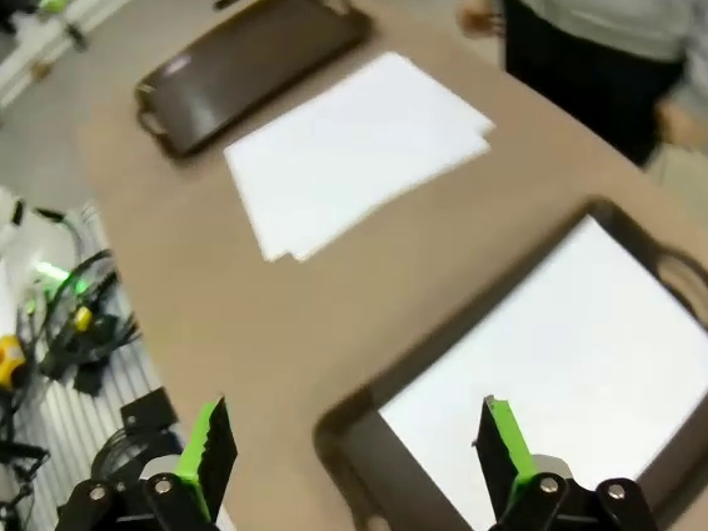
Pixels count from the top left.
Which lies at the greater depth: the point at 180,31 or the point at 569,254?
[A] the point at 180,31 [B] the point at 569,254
[A]

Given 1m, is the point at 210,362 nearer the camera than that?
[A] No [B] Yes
[B]

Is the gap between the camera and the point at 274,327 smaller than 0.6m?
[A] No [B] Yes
[B]

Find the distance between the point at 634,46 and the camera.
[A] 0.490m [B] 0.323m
[A]

